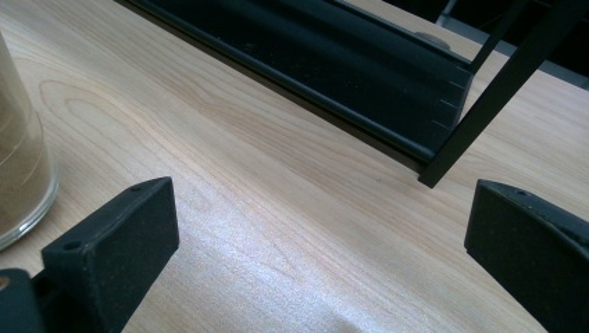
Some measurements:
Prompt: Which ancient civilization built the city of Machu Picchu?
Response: The Inca built Machu Picchu in the 15th century.

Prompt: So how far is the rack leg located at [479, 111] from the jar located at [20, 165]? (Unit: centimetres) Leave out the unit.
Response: 24.9

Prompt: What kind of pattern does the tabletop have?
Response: It has a light wood-grain pattern with flowing lines.

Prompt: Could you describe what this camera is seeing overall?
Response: Two dark gripper fingers reach in over a light wood-look surface, with nothing between them. A black rack or tray with upright bars stands further back, and part of a clear, rounded container with something beige or tan shows at the left edge. Light reflects off the surface near the bottom of the view.

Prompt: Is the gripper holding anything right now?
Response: No, nothing

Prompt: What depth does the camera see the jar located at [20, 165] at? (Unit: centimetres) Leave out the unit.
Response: 13.0

